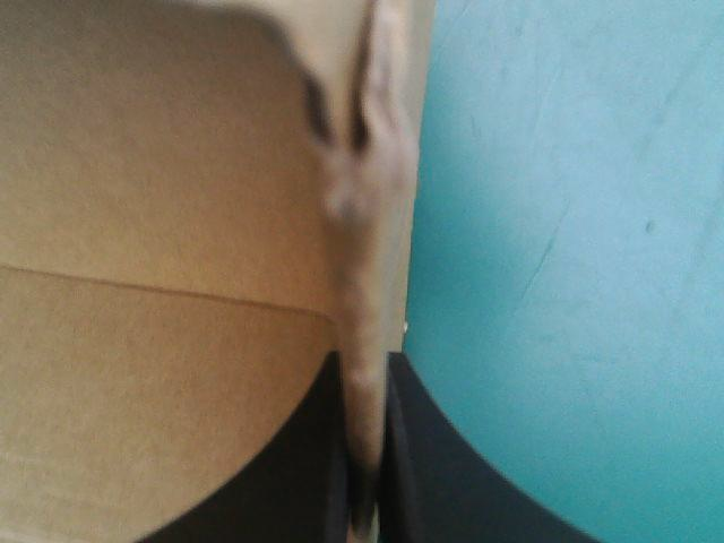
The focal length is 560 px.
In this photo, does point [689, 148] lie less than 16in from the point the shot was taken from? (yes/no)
Yes.
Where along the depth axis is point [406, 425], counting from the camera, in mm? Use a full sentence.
From the viewpoint of this photo, point [406, 425] is 88mm away.
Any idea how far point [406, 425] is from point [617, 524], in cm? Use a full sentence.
The vector from point [406, 425] to point [617, 524] has a length of 18.9cm.
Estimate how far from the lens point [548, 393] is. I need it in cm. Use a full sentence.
The range from the camera to point [548, 393] is 22.6cm.
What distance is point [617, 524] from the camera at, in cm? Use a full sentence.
The estimated depth of point [617, 524] from the camera is 22.8cm.
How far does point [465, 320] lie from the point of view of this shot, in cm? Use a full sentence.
Looking through the camera, point [465, 320] is about 22.9cm away.
